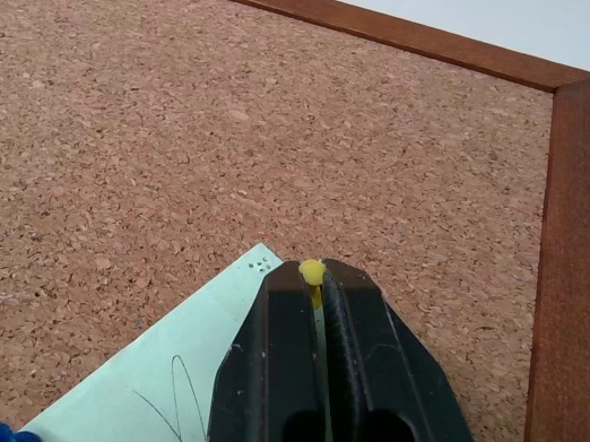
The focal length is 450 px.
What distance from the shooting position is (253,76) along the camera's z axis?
0.155m

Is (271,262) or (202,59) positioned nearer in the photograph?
(271,262)

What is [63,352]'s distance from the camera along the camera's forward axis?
91mm

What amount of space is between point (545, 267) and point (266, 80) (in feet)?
0.338

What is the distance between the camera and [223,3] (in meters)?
0.181

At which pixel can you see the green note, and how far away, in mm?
(153, 417), 85 mm

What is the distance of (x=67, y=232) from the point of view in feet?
0.358

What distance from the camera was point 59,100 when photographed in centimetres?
13.7

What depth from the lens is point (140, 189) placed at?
120 millimetres

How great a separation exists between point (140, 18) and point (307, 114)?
0.264 feet

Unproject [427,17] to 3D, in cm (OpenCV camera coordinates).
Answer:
(6.0, -9.3, 20.8)

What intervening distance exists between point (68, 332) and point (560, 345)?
0.113m

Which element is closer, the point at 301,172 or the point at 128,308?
the point at 128,308

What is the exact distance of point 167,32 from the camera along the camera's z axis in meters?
0.165

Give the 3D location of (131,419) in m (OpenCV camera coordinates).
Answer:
(-0.033, 0.040, 0.085)

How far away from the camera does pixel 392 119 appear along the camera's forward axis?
15.0 centimetres

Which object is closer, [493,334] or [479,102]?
[493,334]

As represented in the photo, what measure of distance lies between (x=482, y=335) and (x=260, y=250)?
0.187 feet

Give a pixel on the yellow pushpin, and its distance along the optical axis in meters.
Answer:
(311, 270), 0.097 meters
